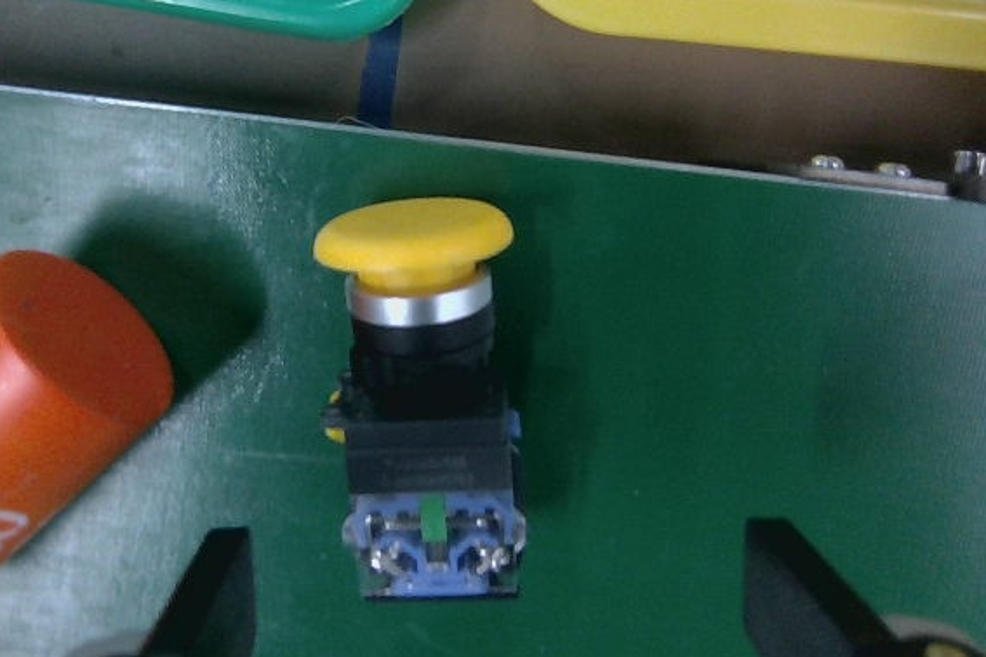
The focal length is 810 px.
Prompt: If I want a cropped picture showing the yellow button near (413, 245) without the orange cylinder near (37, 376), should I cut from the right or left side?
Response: Left

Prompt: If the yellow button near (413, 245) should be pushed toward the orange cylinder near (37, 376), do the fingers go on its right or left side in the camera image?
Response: Right

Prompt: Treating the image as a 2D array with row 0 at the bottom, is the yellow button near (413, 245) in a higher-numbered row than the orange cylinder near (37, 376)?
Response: Yes

